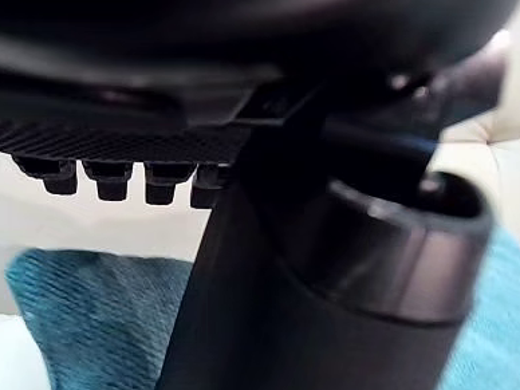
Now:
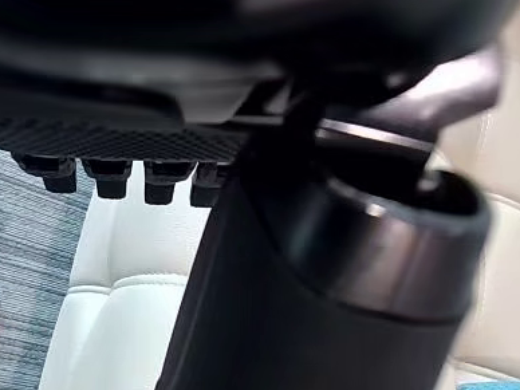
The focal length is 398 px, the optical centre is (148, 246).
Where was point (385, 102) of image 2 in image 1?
moved
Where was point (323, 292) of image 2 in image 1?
on the gripper
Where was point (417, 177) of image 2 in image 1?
on the gripper
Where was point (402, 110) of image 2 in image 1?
moved
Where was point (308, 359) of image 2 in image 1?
on the gripper
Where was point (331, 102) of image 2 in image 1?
on the gripper
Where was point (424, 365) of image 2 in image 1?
on the gripper
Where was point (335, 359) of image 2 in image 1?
on the gripper
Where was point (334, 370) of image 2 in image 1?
on the gripper
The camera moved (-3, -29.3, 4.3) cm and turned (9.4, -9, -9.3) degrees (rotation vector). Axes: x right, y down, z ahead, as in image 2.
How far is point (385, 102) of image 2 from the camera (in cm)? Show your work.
Match in image 1: it moved, so can't triangulate
Estimated depth: about 4.8 cm
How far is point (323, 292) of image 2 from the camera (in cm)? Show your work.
Match in image 1: it moves with the camera, so can't triangulate
Estimated depth: about 4.6 cm
